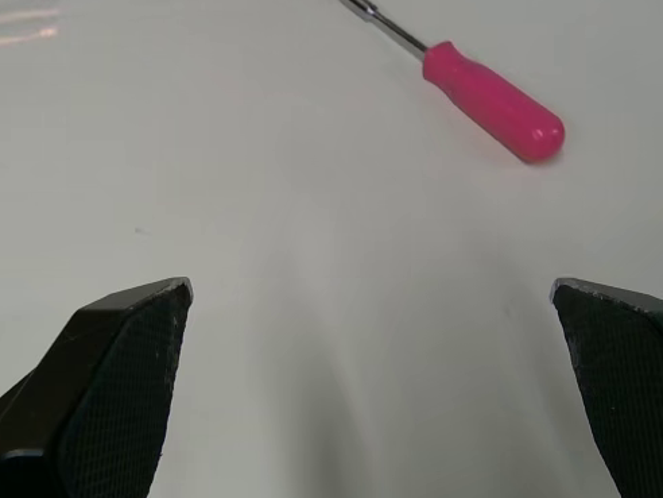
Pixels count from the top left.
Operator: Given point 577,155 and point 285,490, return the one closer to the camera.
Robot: point 285,490
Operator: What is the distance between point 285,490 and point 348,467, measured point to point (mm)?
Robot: 22 mm
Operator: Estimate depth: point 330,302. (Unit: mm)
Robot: 205 mm
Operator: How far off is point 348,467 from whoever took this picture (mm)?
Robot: 171 mm
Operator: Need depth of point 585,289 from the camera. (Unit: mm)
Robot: 89 mm
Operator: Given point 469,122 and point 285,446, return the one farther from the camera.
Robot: point 469,122
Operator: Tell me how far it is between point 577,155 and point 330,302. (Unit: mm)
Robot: 139 mm
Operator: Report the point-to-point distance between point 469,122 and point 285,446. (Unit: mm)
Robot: 176 mm
